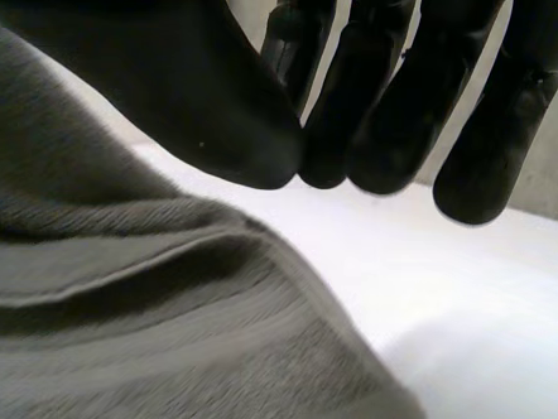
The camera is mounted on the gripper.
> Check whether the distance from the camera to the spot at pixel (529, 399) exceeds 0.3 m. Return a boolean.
False
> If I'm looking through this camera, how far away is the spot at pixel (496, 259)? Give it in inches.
Close to 16.1 in.
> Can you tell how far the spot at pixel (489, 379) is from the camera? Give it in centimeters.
About 24.6 cm from the camera.
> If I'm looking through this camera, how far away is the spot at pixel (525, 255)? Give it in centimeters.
About 42.3 cm.
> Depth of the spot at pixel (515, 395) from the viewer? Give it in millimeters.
It's about 232 mm away.
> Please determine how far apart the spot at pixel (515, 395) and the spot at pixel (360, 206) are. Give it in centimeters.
My estimate is 32.6 cm.
